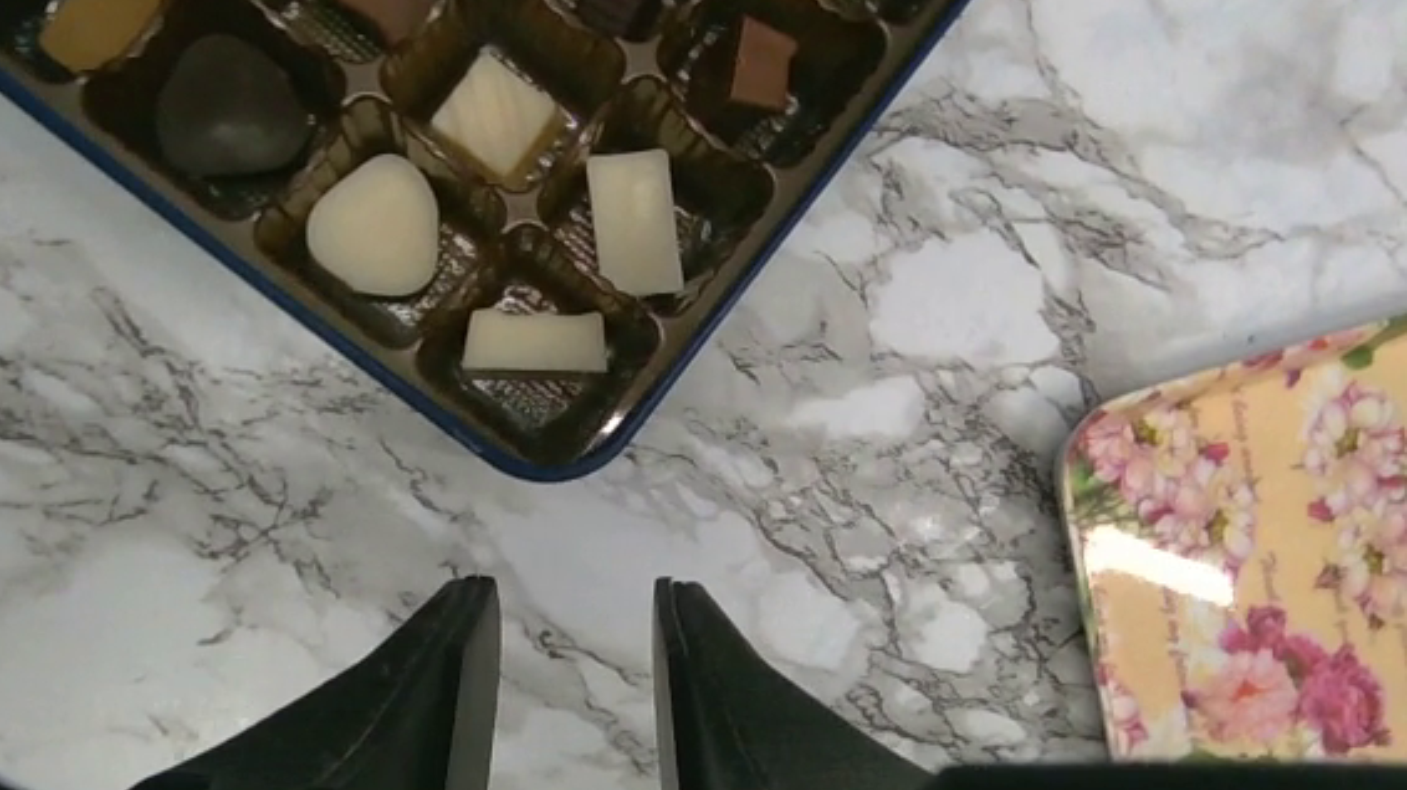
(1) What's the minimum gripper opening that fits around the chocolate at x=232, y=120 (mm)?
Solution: 32 millimeters
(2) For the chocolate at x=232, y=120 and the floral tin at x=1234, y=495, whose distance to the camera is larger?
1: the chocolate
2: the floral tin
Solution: 2: the floral tin
